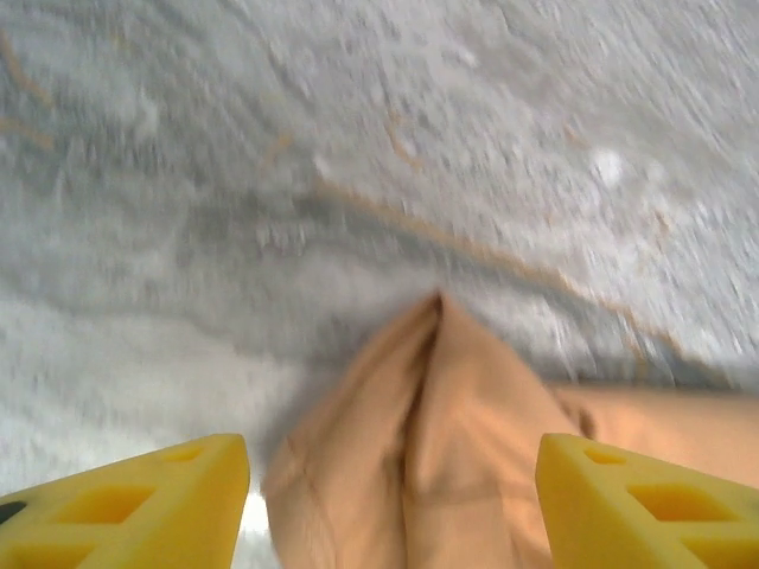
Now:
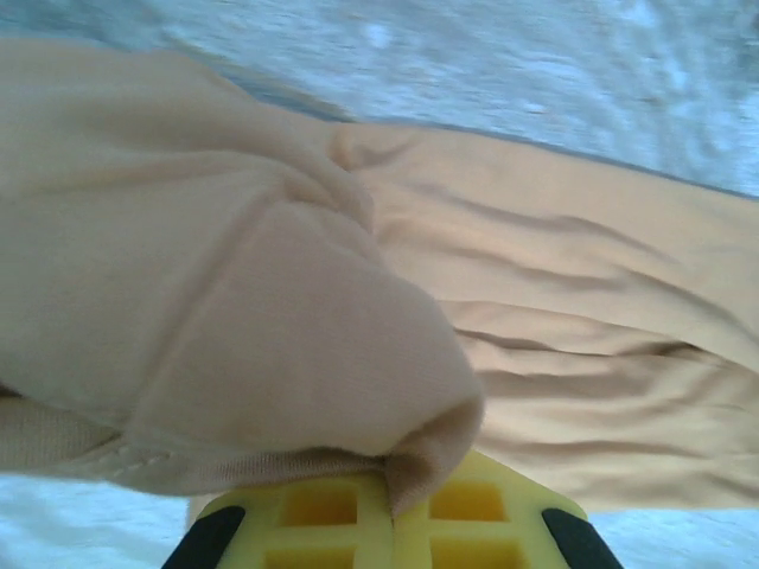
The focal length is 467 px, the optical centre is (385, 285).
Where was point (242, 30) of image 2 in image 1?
[423, 164]
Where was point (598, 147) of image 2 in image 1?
out of view
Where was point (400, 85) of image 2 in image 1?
[634, 237]
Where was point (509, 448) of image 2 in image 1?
out of view
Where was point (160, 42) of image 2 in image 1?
[300, 186]
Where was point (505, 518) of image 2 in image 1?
on the gripper
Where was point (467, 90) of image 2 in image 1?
[719, 239]
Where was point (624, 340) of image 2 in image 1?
out of view
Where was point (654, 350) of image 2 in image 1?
out of view
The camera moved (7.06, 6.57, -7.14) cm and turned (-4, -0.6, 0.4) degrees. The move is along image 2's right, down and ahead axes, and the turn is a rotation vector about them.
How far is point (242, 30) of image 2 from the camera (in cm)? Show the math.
Same point in image 1: (423, 164)
Lens distortion: small
With the camera's turn undone = (423, 164) rotated by (4, 0.6, -0.4) degrees = (428, 128)
Disparity in x = 428 - 242 = 186 px
Pixels from centre = 428 - 385 = 43 px
Depth = (focal length * move right - pixels from centre * move ahead) / disparity = (467 * 7.06 - 43 * (-7.14)) / 186 = (3297.02 - (-307.02)) / 186 = 3604.04 / 186 = 19.4 cm
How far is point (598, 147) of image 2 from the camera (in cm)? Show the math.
Same point in image 1: out of view, so can't triangulate
Depth ≈ 23.8 cm
